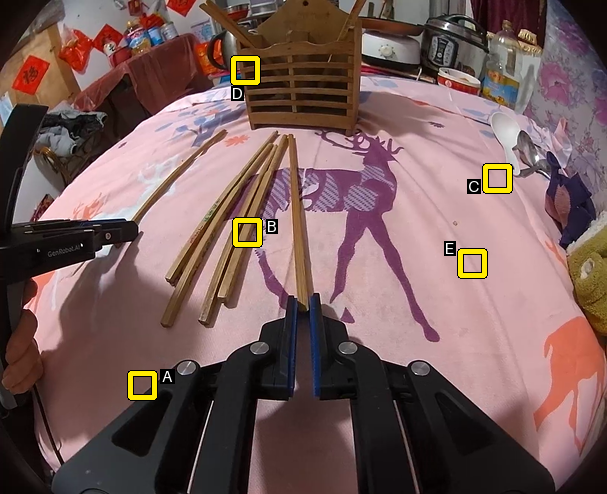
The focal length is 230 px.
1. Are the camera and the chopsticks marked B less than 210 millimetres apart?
yep
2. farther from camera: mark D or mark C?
mark D
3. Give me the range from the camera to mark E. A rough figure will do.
130 millimetres
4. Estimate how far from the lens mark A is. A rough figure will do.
95 millimetres
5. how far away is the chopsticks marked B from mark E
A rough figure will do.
161 millimetres
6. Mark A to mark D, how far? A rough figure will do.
333 millimetres
